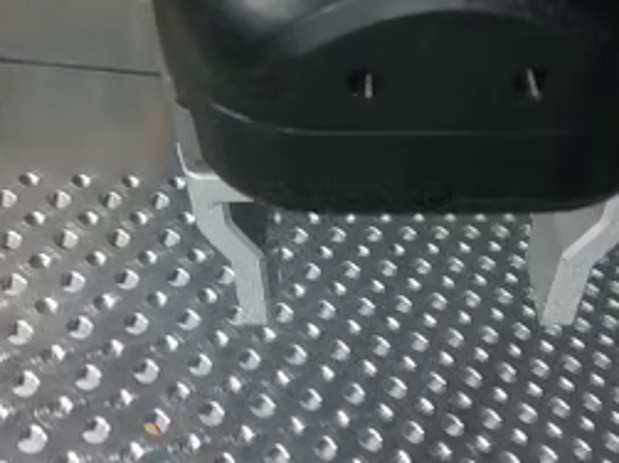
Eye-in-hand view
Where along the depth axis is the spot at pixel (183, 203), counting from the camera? Approx. 33.3 cm.
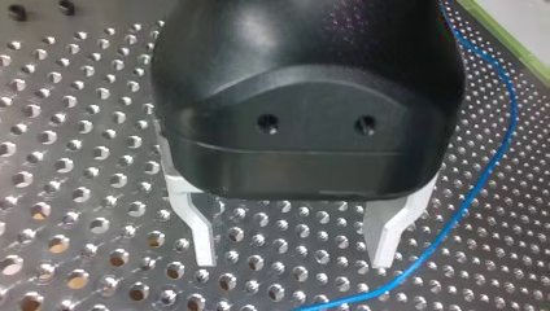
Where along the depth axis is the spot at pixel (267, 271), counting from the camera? Approx. 22.6 cm.
